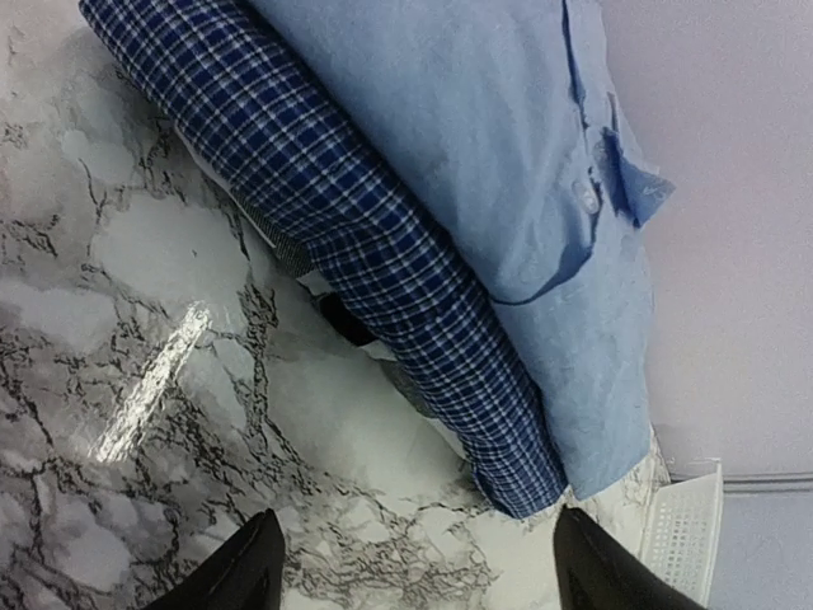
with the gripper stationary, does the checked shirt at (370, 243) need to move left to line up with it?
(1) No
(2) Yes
(1)
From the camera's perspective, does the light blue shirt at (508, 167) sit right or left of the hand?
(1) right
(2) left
(1)
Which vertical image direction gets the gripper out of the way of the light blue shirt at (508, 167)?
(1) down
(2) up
(1)
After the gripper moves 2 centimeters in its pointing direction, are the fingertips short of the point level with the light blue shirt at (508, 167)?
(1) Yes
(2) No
(1)
